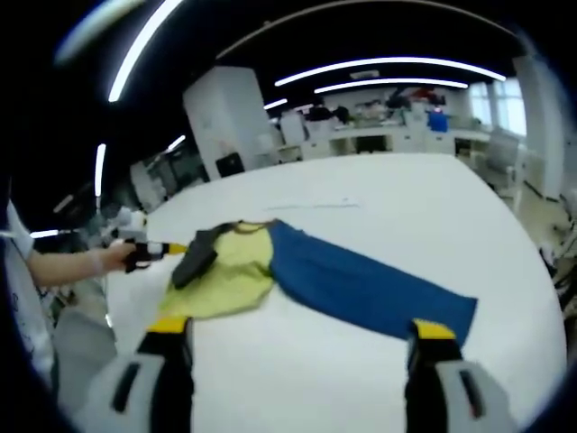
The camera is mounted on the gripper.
[request] The garment near <352, 284>: less than 500 mm from camera? (yes/no)
[reply] Yes.
[request] Which has the larger distance to the camera, the sleeve near <196, 260> or point <287, 372>?
[reply] The sleeve near <196, 260>.
[request] Depth of point <256, 320> from the viewer?
[reply] 245 mm.
[request] How far does the camera sit from point <369, 222>?
[reply] 380 mm.
[request] Measured from the camera, is point <361, 216> farther than point <383, 96>? (yes/no)
[reply] No.
[request] Work out which of point <303, 104> and point <230, 307> is closer to the camera.
[reply] Point <230, 307>.
[request] The garment near <352, 284> to point <230, 307>, how far?
[reply] 187 mm.
